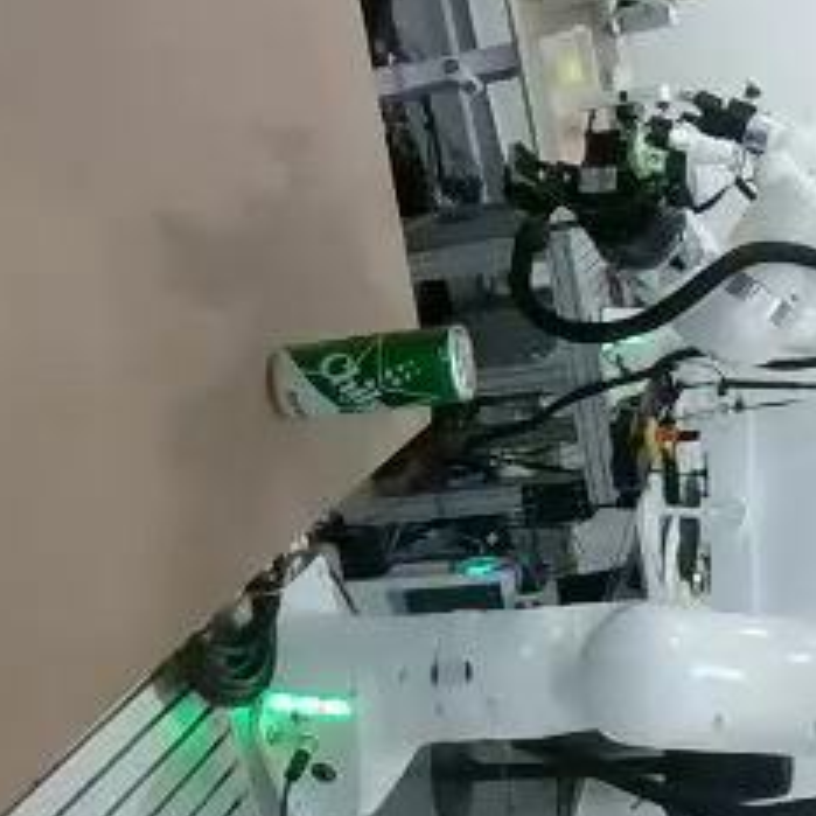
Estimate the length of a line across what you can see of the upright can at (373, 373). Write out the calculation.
Real size ≈ 14.4 cm
Opposite edges: (267, 384), (473, 363)
Apparent size = sqrt((473 - 267)^2 + (384 - 363)^2) = 207 px
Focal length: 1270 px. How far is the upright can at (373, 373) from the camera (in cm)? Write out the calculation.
Depth = focal length * real size / apparent size = 1270 * 14.4 / 207 = 88.3 cm
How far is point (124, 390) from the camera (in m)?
0.687
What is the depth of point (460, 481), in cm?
292.4
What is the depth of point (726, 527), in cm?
298.8
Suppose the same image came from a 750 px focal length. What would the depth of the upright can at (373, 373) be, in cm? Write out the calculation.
Depth = focal length * real size / apparent size = 750 * 14.4 / 207 = 52.2 cm
